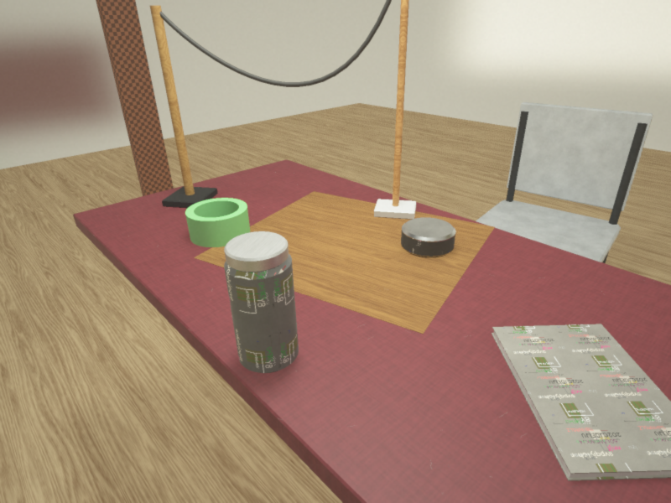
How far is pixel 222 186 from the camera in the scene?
1.003 m

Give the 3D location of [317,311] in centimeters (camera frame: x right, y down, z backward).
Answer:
(-2.3, 7.7, -56.8)

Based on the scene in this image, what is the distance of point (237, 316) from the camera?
43.8 centimetres

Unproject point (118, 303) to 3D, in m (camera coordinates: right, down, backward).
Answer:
(-1.004, 0.239, -2.042)

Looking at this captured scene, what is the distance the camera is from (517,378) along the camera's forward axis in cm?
45.4

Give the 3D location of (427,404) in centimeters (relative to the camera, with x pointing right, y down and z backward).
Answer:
(8.9, 14.9, -42.8)

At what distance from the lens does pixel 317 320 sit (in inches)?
21.69

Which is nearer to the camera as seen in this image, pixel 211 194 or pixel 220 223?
pixel 220 223

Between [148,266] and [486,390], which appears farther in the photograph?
[148,266]

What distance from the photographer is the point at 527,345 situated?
1.596 feet

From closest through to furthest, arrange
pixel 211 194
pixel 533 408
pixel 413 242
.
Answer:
pixel 533 408 → pixel 413 242 → pixel 211 194

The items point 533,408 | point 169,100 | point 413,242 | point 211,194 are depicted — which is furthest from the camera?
point 211,194

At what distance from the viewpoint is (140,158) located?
2392mm

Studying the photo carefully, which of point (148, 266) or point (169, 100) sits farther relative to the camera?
point (169, 100)

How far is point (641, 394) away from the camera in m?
0.421

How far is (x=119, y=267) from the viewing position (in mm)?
719

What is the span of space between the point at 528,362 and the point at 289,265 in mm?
270

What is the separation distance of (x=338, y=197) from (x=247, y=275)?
0.540 metres

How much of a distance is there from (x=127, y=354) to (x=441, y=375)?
1588mm

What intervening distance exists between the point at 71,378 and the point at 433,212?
148.7cm

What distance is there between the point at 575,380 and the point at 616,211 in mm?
1404

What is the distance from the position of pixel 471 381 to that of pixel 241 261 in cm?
26.3

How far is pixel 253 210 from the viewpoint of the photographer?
872 millimetres
